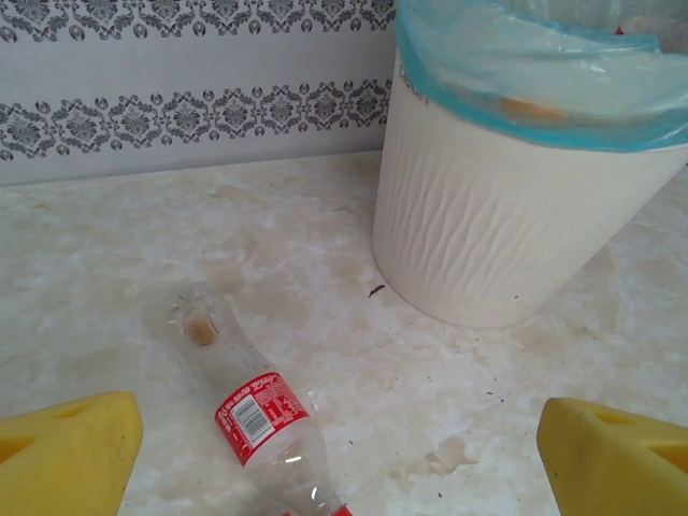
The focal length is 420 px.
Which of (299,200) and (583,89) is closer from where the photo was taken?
(583,89)

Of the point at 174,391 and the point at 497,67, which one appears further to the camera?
the point at 174,391

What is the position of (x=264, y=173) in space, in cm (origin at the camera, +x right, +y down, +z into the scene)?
(-9.8, -12.0, 57.8)

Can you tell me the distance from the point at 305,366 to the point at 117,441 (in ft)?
1.07

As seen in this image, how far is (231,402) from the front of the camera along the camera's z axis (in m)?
0.32

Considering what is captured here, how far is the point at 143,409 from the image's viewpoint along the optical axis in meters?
0.37

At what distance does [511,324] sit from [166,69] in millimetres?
475

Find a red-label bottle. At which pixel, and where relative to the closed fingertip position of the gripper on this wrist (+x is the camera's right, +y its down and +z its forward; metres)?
(266, 425), offset (-0.052, 0.085, 0.214)

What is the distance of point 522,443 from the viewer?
14.88 inches

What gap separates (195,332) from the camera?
16.40 inches

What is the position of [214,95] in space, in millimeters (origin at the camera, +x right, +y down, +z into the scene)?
(-149, -202, 512)

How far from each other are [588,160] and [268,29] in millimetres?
375

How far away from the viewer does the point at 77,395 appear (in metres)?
0.37

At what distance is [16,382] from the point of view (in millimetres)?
370

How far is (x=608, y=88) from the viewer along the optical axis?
8.57 inches

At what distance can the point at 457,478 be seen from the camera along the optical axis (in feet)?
1.16

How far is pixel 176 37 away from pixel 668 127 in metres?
0.45
